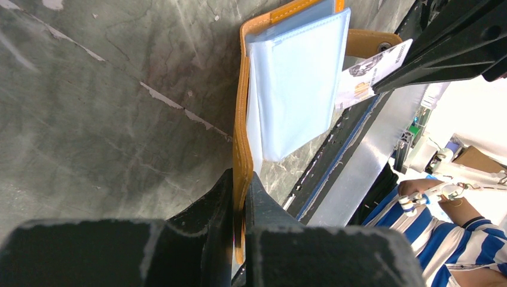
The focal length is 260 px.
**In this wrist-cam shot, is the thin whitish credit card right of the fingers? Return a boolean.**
true

